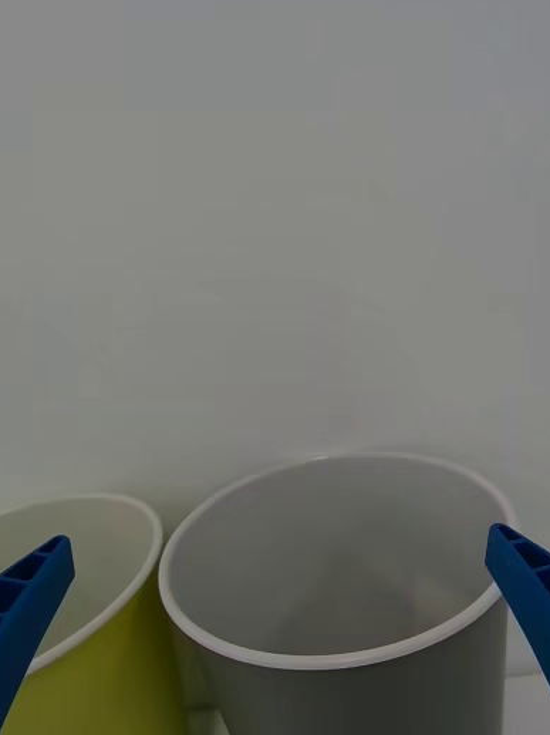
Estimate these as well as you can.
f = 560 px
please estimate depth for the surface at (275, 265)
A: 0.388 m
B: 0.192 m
A
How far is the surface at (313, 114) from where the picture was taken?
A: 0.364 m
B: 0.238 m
A
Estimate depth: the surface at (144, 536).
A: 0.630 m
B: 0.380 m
B
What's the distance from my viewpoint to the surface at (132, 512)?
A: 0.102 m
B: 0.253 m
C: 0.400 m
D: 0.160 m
C
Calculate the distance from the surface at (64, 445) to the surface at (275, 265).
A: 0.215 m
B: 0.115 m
A
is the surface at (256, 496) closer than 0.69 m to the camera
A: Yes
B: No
A
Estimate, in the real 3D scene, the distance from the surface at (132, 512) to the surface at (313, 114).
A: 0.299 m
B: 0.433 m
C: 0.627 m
A
